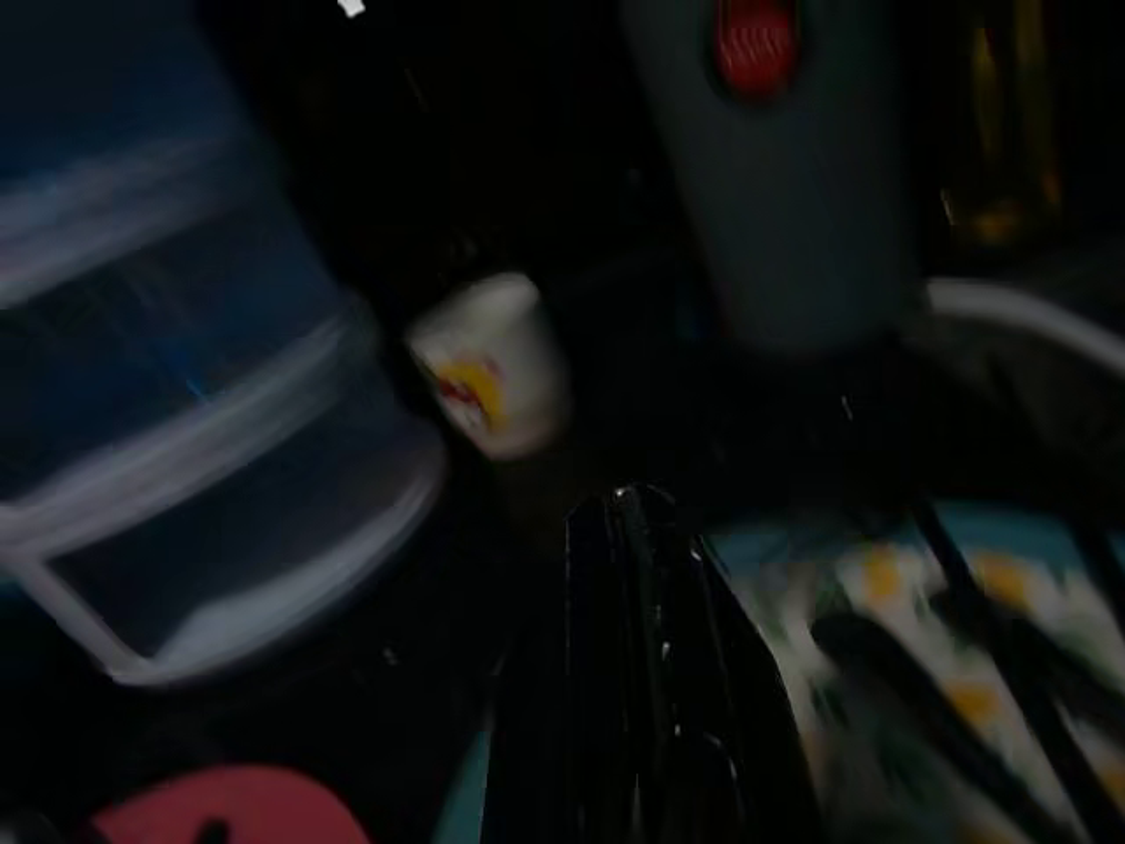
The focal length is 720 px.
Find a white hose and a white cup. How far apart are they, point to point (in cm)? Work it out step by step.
White hose: at (974, 299), depth ≈ 39.7 cm
White cup: at (486, 350), depth ≈ 40.3 cm
Gap across the image ≈ 27.5 cm
Depth gap = 40.3 - 39.7 = 0.6 cm
Distance = √(gap across the image² + depth gap²) = √(27.5² + 0.6²) = 27.5 cm
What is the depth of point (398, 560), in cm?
38.5
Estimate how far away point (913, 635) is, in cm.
20.3
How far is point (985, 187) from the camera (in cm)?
42.5
